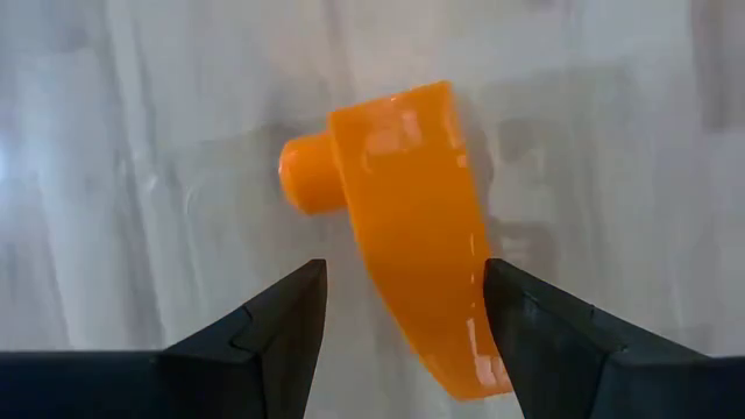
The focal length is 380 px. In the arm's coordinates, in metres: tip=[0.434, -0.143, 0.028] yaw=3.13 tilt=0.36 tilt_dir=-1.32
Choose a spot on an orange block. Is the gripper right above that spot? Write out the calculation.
Orange block: pixel (384, 167)
Going straight down, the gripper lands at: (409, 278)
Error right in the image: about -0.006 m
Error up in the image: about 0.033 m
Image right, in the arm's axes = (cos(yaw), sin(yaw)) = (cos(3.13), sin(3.13)) = (-1.000, 0.012)
Image up, in the arm's axes = (-sin(yaw), cos(yaw)) = (-0.012, -1.000)
Move = error right * image right + error up * image up = -0.006 * (-1.000, 0.012) + 0.033 * (-0.012, -1.000) = (0.006, -0.033) m
New position = tip + move = (0.434, -0.143) + (0.006, -0.033) = (0.440, -0.176) m
Distance to move = sqrt(0.006^2 + (-0.033)^2) = 0.034 m
Lined up (within 0.02 m)? 0.034 >= 0.02, so no
